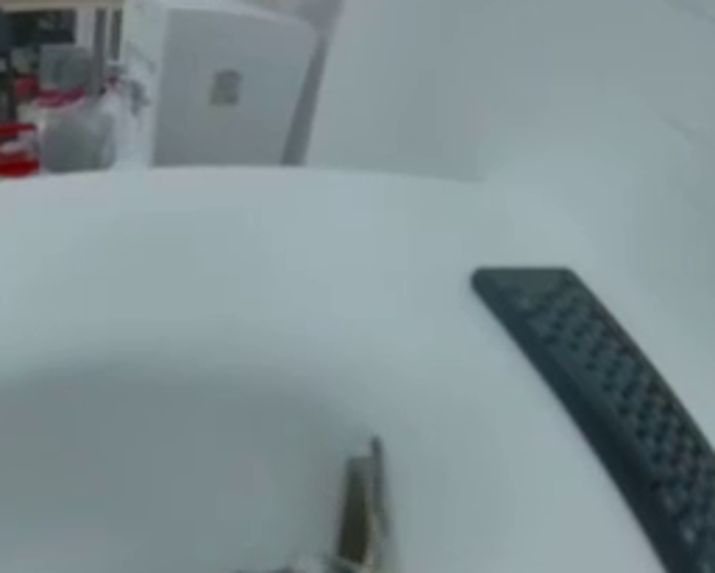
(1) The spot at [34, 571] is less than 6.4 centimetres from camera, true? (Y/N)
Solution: N
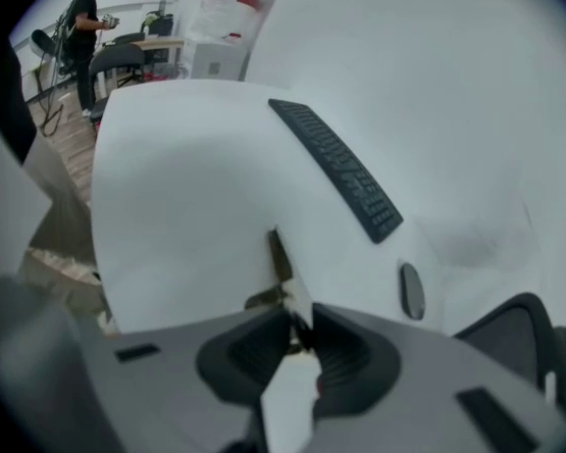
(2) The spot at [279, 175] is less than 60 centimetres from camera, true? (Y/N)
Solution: Y
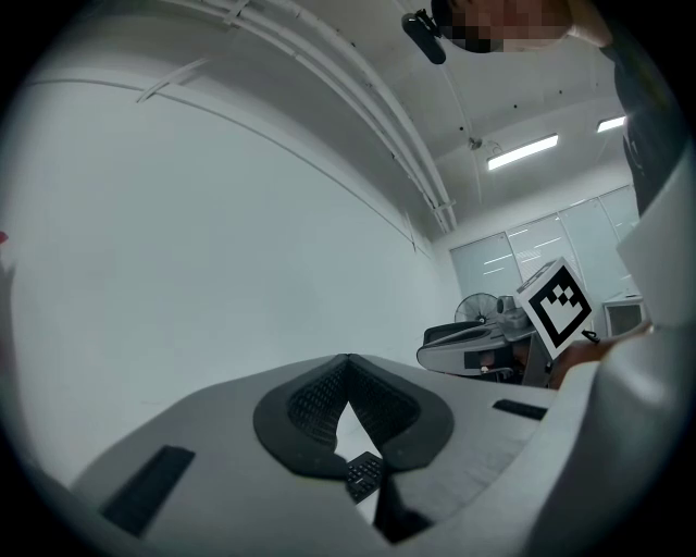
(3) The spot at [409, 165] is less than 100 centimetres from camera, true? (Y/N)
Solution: N
